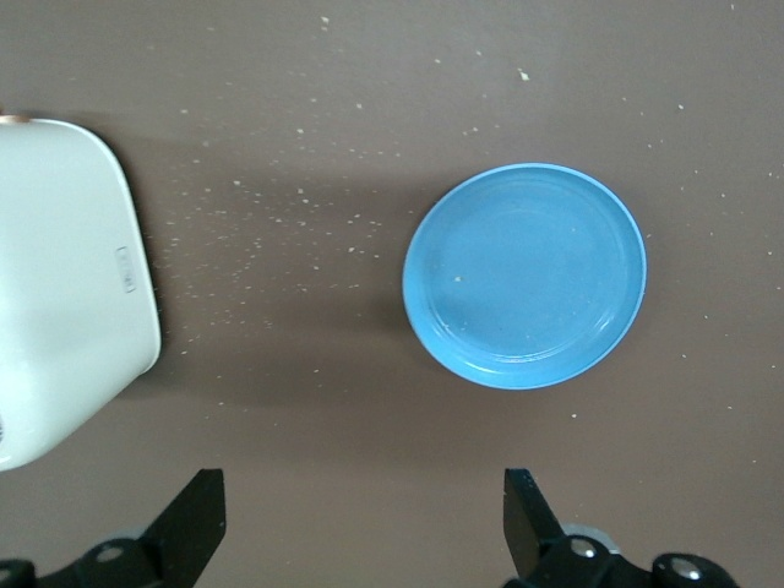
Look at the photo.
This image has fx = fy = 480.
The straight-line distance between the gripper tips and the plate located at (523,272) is two hundred eighty-three millimetres.
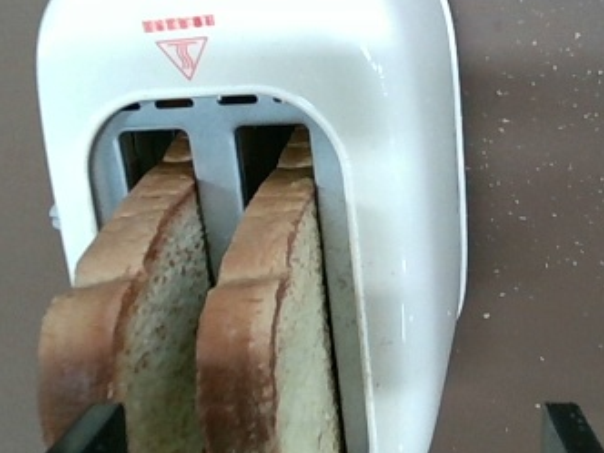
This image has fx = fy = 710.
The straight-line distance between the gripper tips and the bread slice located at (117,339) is sixty millimetres.
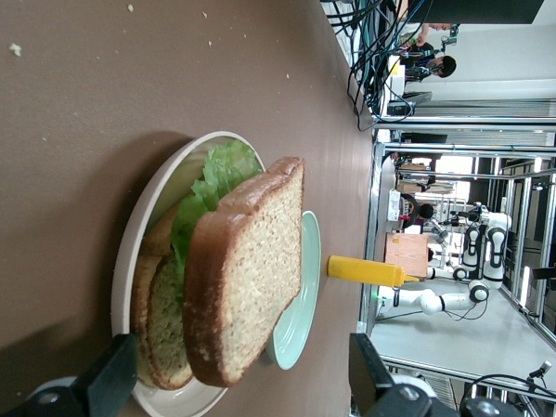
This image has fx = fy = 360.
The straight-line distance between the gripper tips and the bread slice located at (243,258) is thirty-eight millimetres.
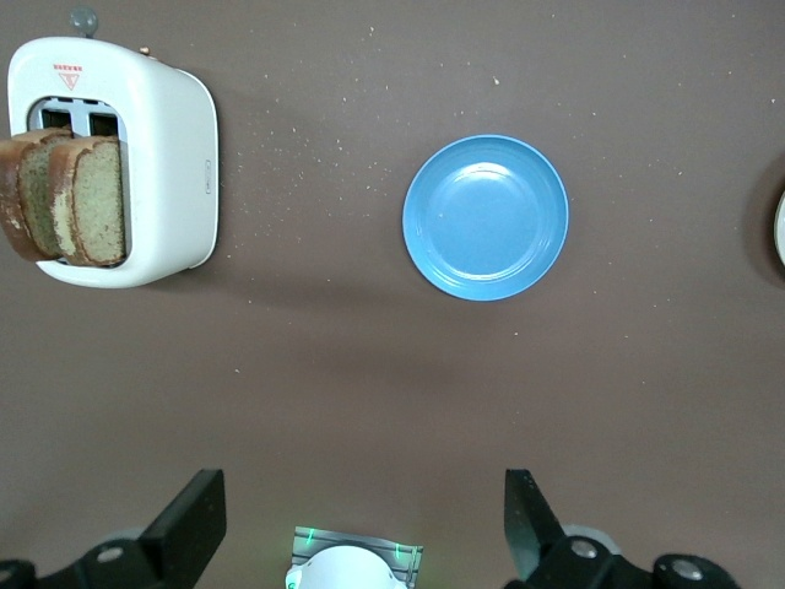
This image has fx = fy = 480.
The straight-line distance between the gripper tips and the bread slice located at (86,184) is three hundred sixty-one millimetres.
